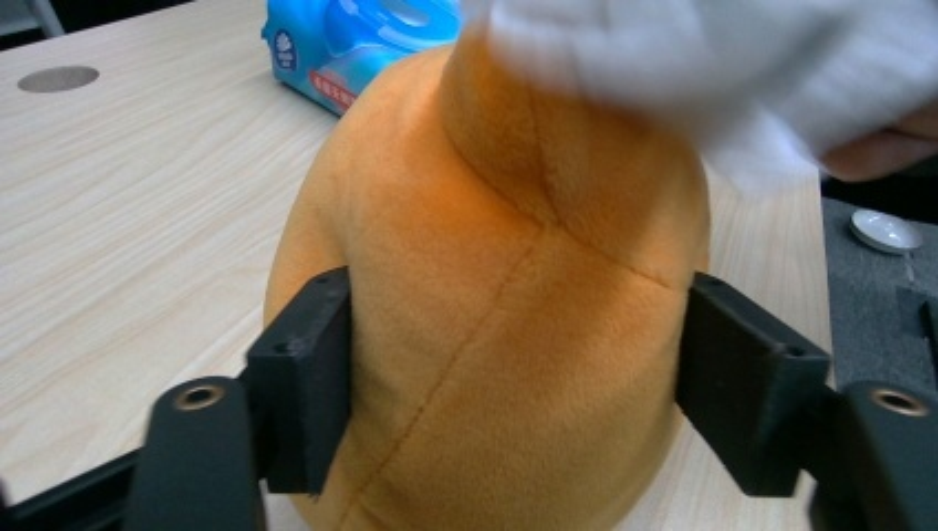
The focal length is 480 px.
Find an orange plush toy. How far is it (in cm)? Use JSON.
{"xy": [487, 366], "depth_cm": 7.4}
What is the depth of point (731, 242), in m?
0.26
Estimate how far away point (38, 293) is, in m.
0.20
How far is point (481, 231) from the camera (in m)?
0.07
